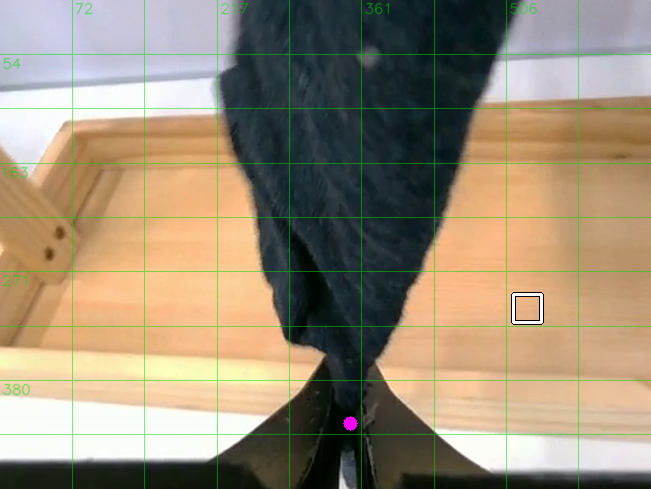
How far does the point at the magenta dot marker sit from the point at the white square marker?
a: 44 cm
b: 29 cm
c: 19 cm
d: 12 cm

b

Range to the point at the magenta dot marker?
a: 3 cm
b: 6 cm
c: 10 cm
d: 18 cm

c

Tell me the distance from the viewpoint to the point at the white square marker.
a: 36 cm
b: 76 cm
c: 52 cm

a

